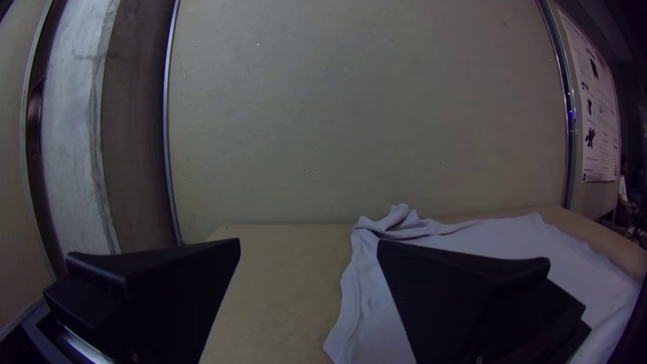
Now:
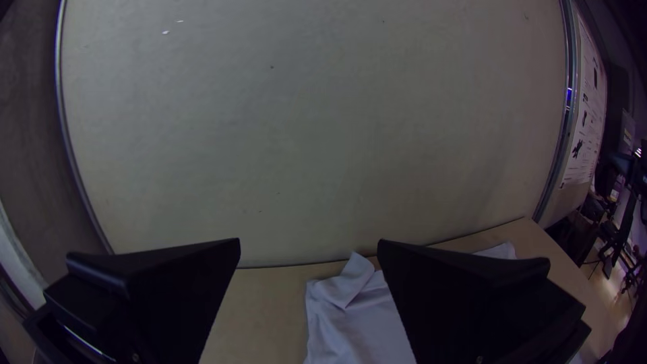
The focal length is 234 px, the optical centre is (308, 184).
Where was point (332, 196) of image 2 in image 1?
[372, 158]
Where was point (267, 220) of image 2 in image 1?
[321, 176]
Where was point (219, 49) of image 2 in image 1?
[293, 55]
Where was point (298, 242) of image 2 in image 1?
[345, 200]
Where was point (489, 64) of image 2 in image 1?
[478, 61]
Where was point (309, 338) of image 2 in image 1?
[352, 257]
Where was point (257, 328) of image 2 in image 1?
[305, 251]
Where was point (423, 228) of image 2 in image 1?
[452, 197]
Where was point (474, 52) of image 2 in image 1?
[463, 53]
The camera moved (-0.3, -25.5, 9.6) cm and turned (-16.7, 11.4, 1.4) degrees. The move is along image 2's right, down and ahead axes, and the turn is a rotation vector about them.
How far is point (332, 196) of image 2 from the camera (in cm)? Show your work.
Same point in image 1: (372, 158)
Lens distortion: small
Without the rotation = (372, 158) rotated by (16.7, -11.4, -1.4) degrees = (325, 85)
Shift in y = 85 - 196 = -111 px
Pixels from centre = 85 - 184 = -99 px
Depth = (focal length * move down - pixels from centre * move ahead) / shift = (234 * (-25.5) - (-99) * 9.6) / (-111) = (-5967 - (-950.4)) / (-111) = -5016.6 / (-111) = 45.2 cm
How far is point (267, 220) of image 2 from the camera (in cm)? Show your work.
Same point in image 1: (321, 176)
Lens distortion: small
Without the rotation = (321, 176) rotated by (16.7, -11.4, -1.4) degrees = (272, 105)
Shift in y = 105 - 220 = -115 px
Pixels from centre = 105 - 184 = -79 px
Depth = (focal length * move down - pixels from centre * move ahead) / shift = (234 * (-25.5) - (-79) * 9.6) / (-115) = (-5967 - (-758.4)) / (-115) = -5208.6 / (-115) = 45.3 cm
